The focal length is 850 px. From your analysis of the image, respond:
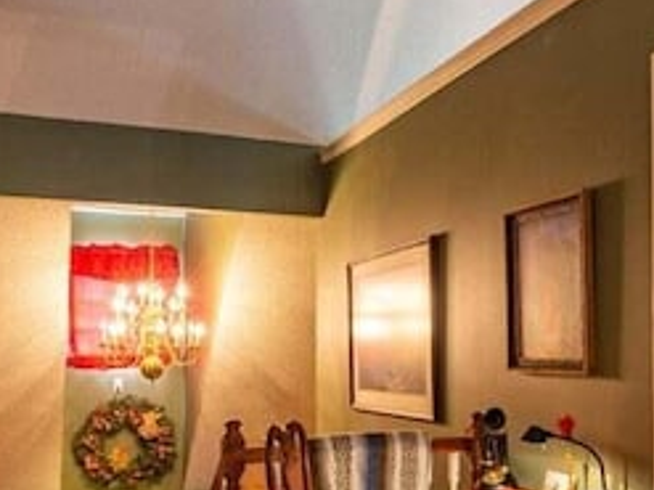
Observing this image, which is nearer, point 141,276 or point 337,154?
point 337,154

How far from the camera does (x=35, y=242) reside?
512 cm

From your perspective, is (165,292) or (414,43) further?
(165,292)

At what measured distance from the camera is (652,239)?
2.45 meters

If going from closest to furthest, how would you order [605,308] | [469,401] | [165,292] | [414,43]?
[605,308] → [469,401] → [414,43] → [165,292]

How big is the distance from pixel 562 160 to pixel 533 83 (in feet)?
1.19

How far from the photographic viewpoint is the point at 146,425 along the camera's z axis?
660 cm

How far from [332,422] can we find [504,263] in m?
2.20

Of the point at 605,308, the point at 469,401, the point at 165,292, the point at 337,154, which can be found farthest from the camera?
the point at 165,292

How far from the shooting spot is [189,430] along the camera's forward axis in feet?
21.7

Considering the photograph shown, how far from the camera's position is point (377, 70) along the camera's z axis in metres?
4.54

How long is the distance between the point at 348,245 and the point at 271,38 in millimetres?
1169

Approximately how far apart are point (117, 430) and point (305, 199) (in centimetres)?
263

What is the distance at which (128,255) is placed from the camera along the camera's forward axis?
277 inches

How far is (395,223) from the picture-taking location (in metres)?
4.25

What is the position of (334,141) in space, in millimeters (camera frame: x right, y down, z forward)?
(61, -588, 5063)

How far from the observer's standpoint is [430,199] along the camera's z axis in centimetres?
390

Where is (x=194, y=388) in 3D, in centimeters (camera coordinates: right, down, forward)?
(-100, 110, 649)

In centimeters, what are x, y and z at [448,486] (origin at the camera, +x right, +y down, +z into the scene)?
(54, 107, 363)

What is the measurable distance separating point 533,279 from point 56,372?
11.4 feet

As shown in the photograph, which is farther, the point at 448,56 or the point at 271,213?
the point at 271,213

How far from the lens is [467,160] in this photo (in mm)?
3593

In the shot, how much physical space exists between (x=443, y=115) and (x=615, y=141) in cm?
123
